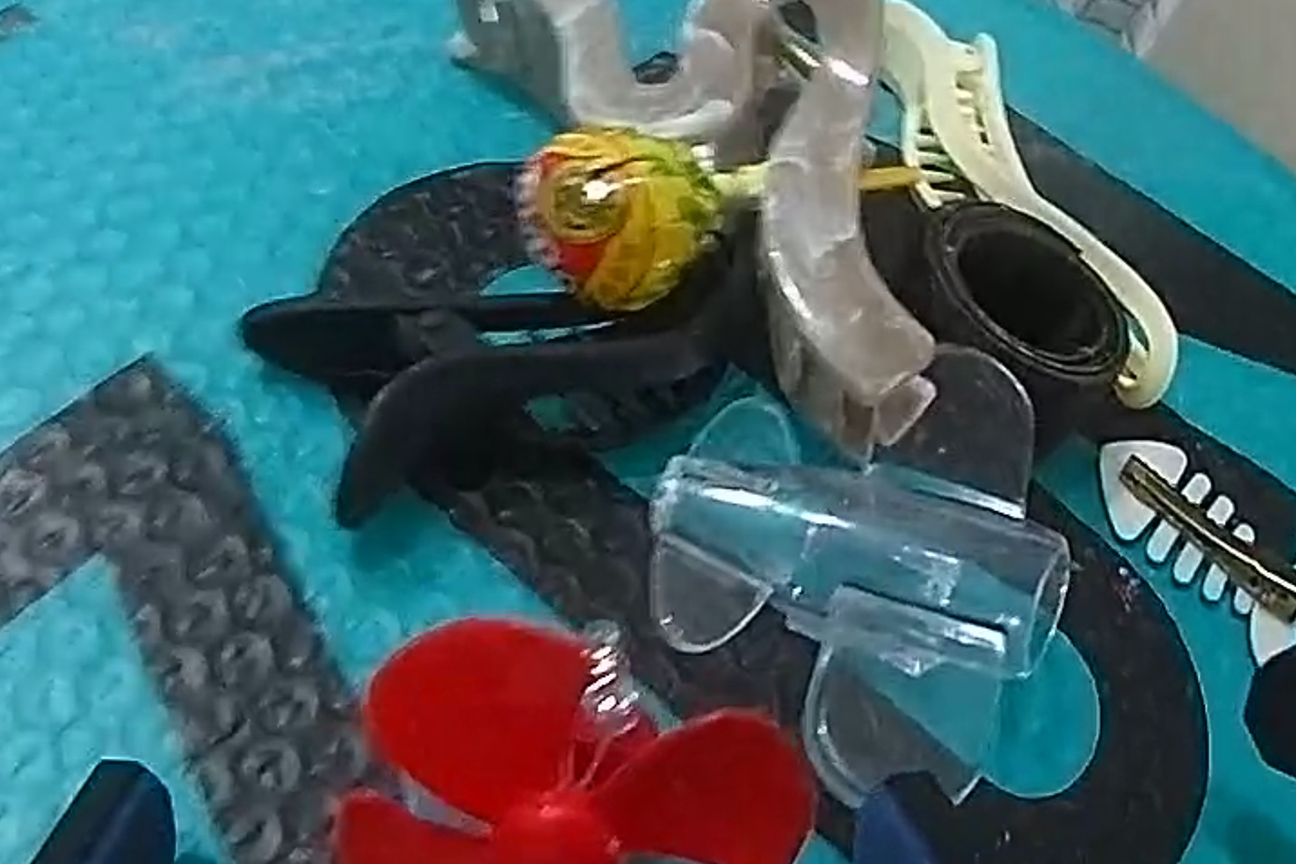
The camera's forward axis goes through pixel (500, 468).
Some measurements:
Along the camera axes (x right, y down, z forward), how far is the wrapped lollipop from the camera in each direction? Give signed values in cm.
1.6, -3.8, 14.2

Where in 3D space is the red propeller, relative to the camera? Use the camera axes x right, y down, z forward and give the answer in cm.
0.7, 3.7, 10.9

